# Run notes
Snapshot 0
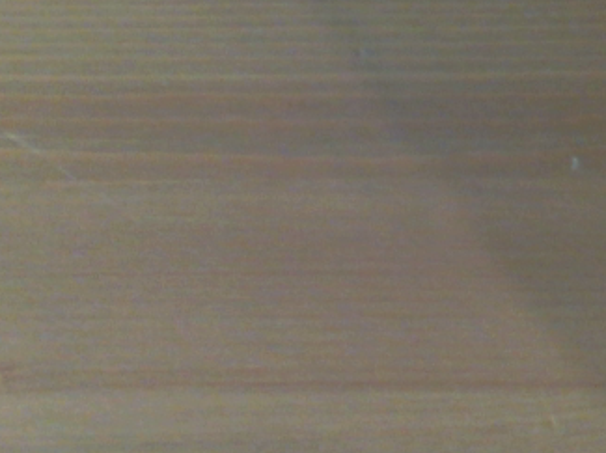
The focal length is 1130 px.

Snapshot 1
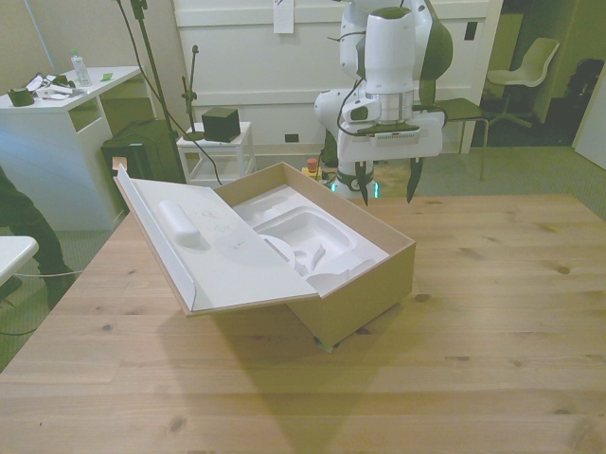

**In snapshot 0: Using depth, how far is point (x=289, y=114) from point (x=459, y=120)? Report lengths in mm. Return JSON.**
{"value_mm": 35}

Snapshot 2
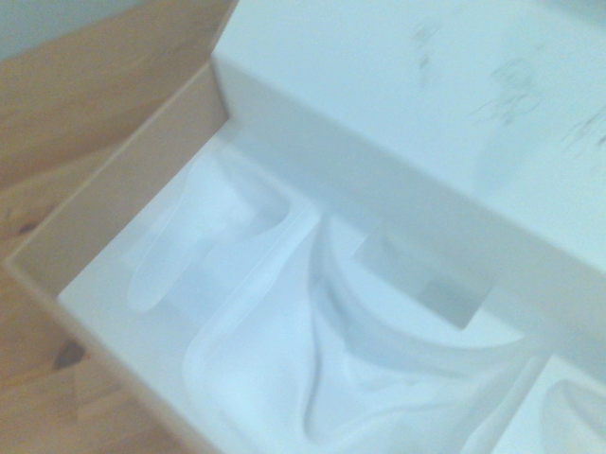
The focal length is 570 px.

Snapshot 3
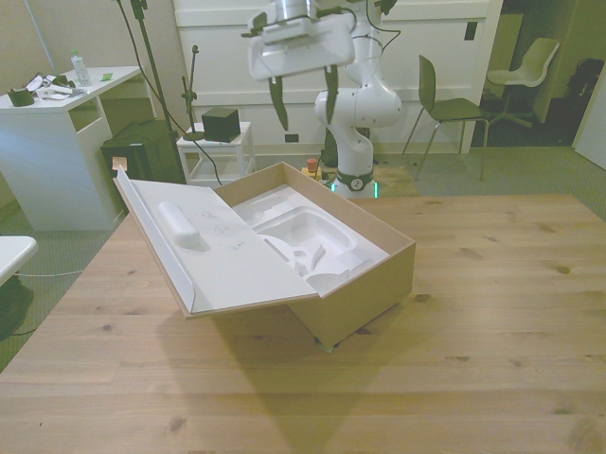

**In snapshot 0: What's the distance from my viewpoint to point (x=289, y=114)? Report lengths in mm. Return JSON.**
{"value_mm": 235}

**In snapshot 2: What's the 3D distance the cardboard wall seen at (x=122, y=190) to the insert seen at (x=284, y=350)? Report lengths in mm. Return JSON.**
{"value_mm": 192}

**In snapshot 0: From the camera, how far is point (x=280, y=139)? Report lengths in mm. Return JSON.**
{"value_mm": 235}

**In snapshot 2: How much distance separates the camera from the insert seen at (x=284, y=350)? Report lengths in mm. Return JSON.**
{"value_mm": 431}

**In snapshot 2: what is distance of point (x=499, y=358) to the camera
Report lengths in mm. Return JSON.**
{"value_mm": 406}

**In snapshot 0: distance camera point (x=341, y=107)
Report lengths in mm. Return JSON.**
{"value_mm": 234}

